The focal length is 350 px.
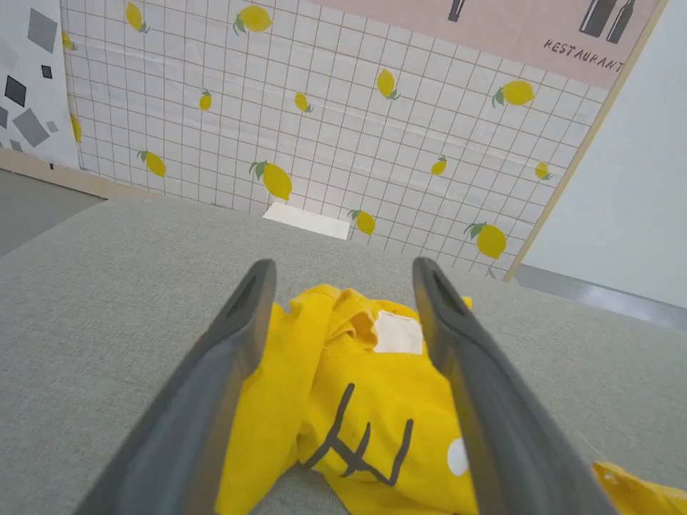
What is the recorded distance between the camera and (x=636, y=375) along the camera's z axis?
0.34 m

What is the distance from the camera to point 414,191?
0.89 metres

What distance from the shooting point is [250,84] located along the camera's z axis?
79.4 cm

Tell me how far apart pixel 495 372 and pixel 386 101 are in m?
0.81

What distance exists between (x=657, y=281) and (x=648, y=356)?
40.20 inches

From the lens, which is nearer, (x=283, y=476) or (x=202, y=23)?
(x=283, y=476)

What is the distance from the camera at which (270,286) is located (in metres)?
0.10

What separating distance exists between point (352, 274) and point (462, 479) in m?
0.22

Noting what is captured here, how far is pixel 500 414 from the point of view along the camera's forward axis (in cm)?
6.3

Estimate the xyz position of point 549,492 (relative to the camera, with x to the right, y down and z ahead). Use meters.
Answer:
(0.030, 0.034, 0.052)

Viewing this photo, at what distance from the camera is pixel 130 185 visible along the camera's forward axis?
3.207 feet

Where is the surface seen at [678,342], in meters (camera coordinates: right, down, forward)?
(0.407, 0.104, 0.424)

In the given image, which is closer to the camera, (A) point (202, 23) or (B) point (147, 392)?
(B) point (147, 392)

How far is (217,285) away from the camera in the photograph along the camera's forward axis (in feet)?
0.98

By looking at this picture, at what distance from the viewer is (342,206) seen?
0.93m

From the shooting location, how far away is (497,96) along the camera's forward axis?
759 millimetres

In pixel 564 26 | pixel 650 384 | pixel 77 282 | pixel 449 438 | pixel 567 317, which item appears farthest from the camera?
pixel 564 26

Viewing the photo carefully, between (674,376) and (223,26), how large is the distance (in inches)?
37.46

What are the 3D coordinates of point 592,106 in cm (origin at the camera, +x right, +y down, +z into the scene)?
(54.4, -33.0, 75.2)

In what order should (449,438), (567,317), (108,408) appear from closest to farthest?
1. (449,438)
2. (108,408)
3. (567,317)

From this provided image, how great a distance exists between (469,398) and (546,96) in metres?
0.88

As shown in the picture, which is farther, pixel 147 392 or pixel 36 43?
pixel 36 43

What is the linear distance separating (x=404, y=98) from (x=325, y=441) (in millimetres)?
772
